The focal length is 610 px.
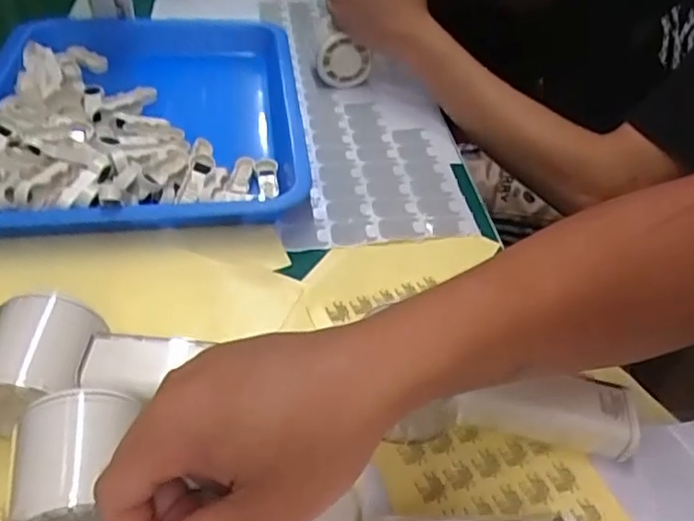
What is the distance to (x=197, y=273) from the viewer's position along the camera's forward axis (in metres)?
0.422

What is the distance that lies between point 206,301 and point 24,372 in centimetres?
13.6

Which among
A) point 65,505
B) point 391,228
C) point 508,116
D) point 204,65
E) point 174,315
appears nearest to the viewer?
point 65,505

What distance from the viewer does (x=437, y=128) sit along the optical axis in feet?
1.888

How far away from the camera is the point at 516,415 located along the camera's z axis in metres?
0.319

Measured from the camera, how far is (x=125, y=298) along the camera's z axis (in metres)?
0.416

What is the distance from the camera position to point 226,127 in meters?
0.791

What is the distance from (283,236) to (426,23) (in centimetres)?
25.3

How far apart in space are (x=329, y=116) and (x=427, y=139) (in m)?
0.098

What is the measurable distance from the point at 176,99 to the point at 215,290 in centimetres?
41.4

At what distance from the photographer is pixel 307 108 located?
0.597 m

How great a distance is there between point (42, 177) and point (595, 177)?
43.2cm

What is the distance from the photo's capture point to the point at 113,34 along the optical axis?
66.1 cm

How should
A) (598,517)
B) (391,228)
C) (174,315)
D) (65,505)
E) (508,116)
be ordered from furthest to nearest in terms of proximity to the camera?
(508,116) → (391,228) → (174,315) → (598,517) → (65,505)

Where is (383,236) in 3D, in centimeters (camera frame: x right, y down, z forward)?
(2.8, -1.8, 45.9)

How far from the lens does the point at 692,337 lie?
0.996 ft

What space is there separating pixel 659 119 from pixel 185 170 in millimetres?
389

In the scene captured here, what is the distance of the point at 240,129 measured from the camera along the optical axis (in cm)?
79.2

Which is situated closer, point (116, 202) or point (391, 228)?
point (116, 202)

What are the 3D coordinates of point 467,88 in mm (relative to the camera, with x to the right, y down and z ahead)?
(108, -154, 543)

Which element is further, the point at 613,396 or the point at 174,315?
the point at 174,315

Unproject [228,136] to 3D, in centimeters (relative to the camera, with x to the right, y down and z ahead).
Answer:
(-15.4, -16.1, 80.4)

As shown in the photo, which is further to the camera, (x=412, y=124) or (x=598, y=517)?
(x=412, y=124)
